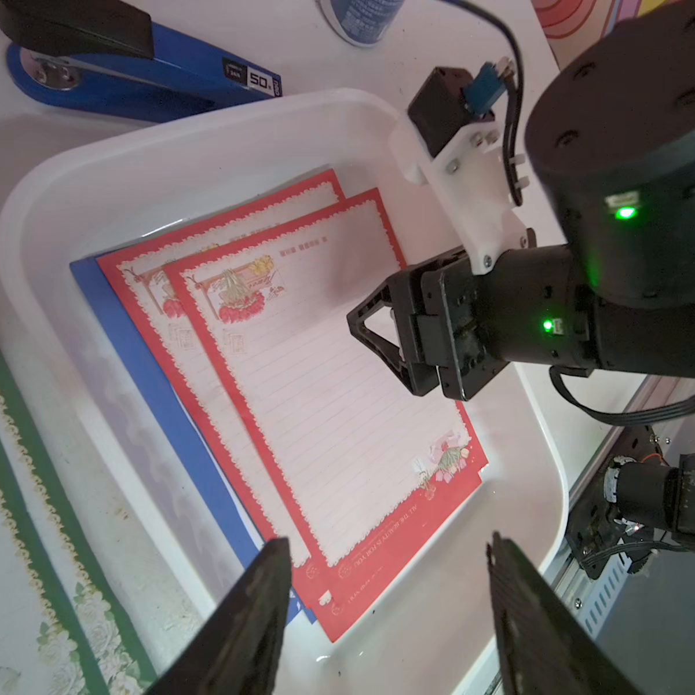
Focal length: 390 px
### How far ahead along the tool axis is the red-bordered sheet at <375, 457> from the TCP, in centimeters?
Roughly 17.3 centimeters ahead of the tips.

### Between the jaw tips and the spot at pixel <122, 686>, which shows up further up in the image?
The jaw tips are further up in the image.

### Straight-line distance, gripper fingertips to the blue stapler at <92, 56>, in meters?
roughly 0.280 meters

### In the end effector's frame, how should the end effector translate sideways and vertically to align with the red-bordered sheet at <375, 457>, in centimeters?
Shift 0.9 centimeters to the left and 12.7 centimeters down.

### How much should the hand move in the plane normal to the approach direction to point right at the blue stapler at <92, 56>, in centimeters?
The sideways and vertical offset from the gripper's axis to the blue stapler at <92, 56> is 16.1 centimeters to the left and 12.3 centimeters up.

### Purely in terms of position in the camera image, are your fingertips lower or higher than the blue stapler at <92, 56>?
In the camera image, the fingertips appear lower than the blue stapler at <92, 56>.

